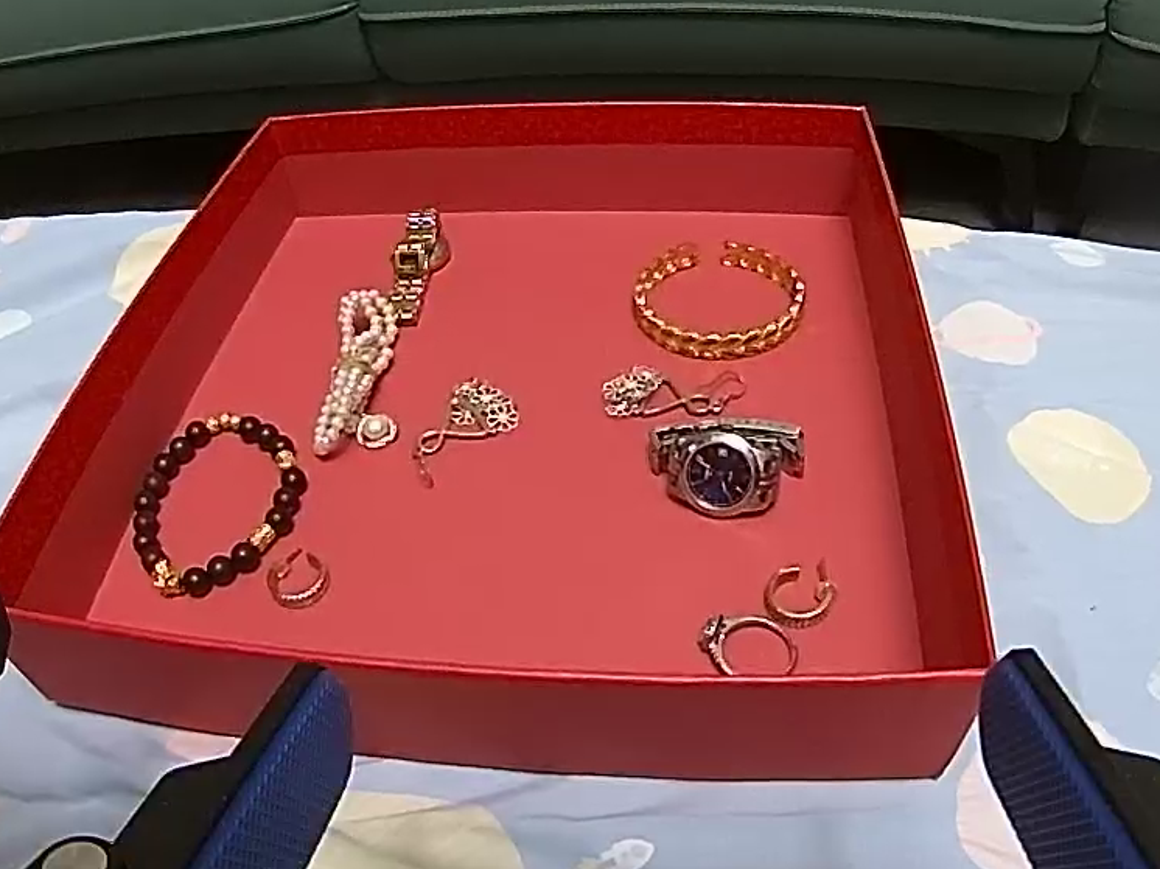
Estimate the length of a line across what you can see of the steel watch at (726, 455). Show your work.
Real size ≈ 2.7 cm
Endpoints: (726, 420), (726, 518)
Apparent size = 518 - 420 = 98 px
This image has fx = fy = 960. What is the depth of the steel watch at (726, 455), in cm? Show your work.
Distance = focal length · real size / apparent size = 960 · 2.7 / 98 = 26.4 cm
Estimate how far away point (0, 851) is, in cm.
18.5
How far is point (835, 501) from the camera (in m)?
0.268
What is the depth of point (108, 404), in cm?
25.3
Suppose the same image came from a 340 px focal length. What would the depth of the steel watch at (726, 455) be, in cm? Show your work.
Distance = focal length · real size / apparent size = 340 · 2.7 / 98 = 9.4 cm
